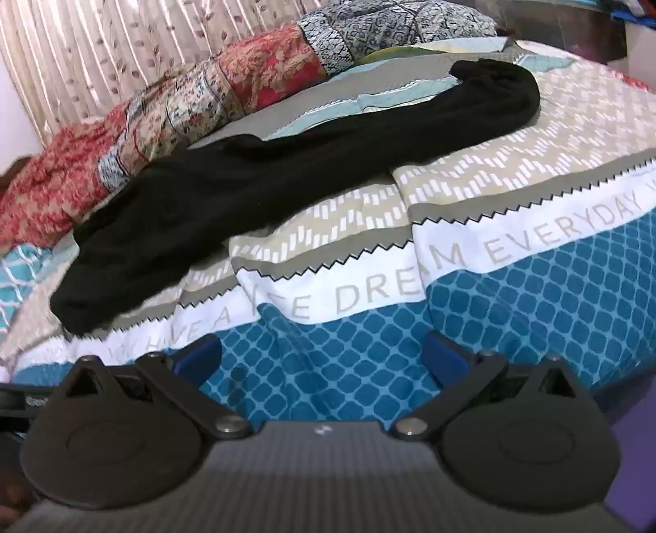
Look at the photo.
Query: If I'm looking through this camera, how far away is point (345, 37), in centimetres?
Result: 62.1 centimetres
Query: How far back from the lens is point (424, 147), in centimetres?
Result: 25.1 centimetres
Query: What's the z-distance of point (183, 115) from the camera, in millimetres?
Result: 638 millimetres
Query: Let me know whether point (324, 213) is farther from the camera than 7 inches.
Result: yes
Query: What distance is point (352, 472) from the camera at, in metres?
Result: 0.043 metres
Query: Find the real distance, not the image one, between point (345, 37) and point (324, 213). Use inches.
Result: 25.4 inches
